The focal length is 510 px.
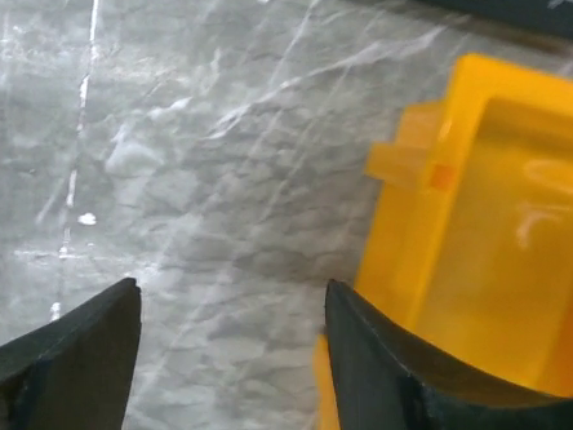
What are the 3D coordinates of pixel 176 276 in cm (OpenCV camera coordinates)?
(-5.0, 2.8, 22.8)

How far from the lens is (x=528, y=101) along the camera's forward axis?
148 millimetres

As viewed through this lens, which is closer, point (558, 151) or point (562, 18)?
point (562, 18)

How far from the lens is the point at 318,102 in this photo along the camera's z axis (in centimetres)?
22.0

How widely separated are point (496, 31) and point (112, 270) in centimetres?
19.6

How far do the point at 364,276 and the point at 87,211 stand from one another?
0.414 feet

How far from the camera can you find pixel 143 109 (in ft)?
0.704

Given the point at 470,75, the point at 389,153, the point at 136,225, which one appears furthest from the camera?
the point at 136,225

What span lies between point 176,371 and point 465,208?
0.152 metres

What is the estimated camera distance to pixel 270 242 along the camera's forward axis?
0.228 metres

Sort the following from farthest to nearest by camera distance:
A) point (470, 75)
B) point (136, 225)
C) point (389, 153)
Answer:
point (136, 225) > point (389, 153) > point (470, 75)

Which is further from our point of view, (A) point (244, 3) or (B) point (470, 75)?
(A) point (244, 3)

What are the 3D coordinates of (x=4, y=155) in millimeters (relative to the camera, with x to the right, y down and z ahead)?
(-123, -26, 213)

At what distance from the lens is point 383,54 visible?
0.219 meters

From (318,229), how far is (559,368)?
130mm

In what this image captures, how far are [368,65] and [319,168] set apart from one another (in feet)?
0.157

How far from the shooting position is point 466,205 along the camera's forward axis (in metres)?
0.230

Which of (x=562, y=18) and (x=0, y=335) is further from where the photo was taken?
(x=0, y=335)

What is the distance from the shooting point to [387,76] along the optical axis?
220 mm

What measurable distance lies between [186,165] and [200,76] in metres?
0.038

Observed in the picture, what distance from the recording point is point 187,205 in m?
0.223

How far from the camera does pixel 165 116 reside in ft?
0.708

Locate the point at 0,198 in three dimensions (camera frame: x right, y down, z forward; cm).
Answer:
(-12.7, -0.8, 21.6)
